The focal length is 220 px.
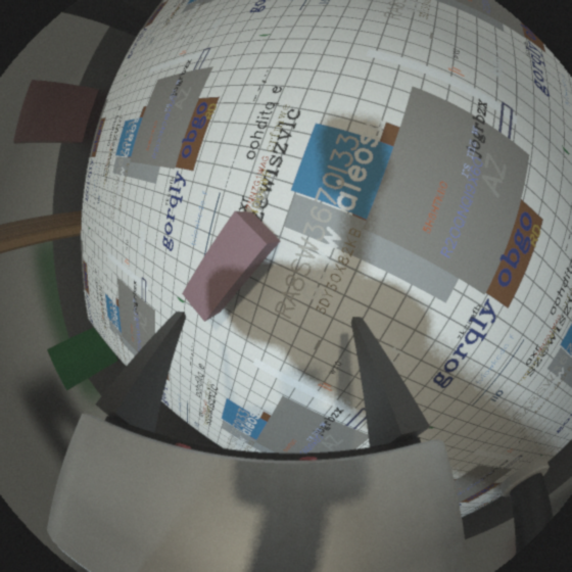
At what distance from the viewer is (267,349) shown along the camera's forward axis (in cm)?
18.0

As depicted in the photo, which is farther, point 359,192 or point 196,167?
point 196,167

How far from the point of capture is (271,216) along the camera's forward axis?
14.8cm

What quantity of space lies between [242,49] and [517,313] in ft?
1.024

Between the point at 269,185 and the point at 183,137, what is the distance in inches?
4.27

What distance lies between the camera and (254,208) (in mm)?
151

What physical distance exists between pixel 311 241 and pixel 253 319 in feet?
0.257

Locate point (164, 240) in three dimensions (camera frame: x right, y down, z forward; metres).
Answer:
(-0.120, -0.045, 0.193)

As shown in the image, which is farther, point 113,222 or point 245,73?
point 113,222

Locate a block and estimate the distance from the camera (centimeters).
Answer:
[229, 263], 14.4 centimeters

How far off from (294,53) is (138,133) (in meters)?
0.197

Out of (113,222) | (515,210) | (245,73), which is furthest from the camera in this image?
(113,222)

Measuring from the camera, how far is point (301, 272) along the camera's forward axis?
151 mm

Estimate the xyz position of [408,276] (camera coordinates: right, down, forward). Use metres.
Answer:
(0.078, -0.006, 0.125)

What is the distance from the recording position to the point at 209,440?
1493 mm

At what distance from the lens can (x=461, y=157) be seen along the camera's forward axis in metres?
0.090

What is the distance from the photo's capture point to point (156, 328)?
0.238 meters

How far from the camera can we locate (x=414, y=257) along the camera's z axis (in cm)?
12.1
